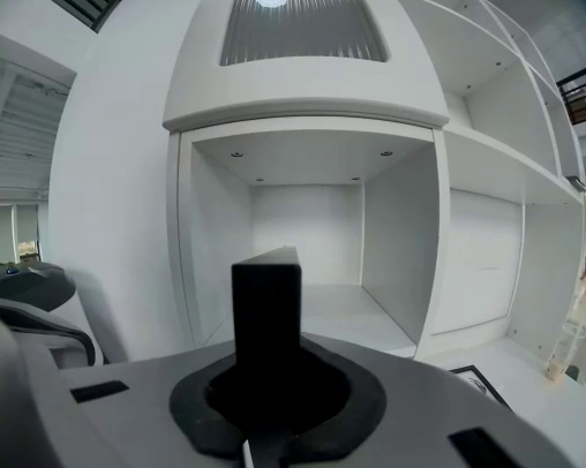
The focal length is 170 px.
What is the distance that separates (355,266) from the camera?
0.390m

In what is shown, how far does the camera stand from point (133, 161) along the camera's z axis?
40.1cm

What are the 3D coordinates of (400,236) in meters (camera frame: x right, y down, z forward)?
(0.153, 0.002, 0.226)

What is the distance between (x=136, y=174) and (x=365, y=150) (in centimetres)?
60.7

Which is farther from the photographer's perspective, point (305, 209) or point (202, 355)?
point (305, 209)

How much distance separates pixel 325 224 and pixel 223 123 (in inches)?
11.48

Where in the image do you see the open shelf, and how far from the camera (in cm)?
(303, 231), 39.5 cm

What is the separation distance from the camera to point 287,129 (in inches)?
6.06

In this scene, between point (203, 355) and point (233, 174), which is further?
point (233, 174)

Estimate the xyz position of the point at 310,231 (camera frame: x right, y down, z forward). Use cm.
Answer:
(4.1, -0.7, 39.4)

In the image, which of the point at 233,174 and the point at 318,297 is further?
the point at 318,297

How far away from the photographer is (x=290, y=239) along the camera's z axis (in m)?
0.396

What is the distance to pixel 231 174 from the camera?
27.3 centimetres

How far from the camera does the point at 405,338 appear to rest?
0.574 ft

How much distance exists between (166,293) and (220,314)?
0.357 m

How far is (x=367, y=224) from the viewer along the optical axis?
0.358m

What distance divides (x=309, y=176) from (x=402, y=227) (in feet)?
0.606

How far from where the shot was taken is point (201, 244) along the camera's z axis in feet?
0.607
